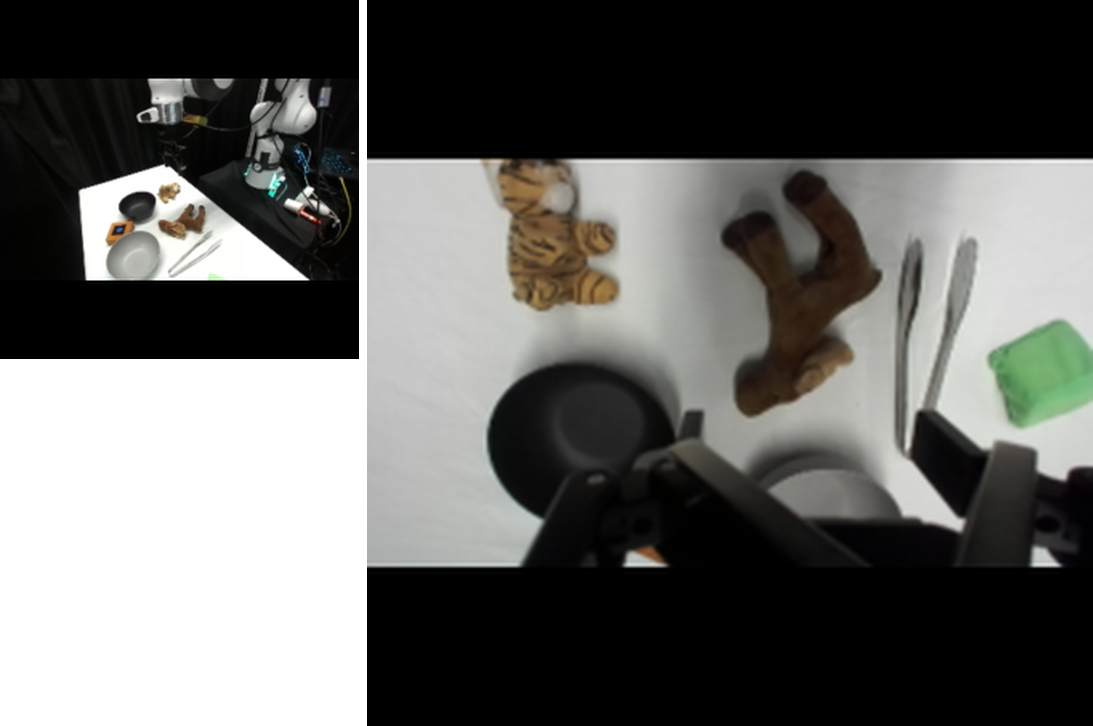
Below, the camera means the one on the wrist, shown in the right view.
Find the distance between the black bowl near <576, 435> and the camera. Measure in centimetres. 42.2 cm.
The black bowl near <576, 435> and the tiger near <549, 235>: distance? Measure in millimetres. 215 mm.
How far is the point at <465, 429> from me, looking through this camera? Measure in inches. 16.5 in.
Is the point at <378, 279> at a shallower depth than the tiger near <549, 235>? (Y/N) N.
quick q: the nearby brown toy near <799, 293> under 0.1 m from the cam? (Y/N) N.
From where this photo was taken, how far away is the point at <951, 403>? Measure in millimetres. 437 mm.
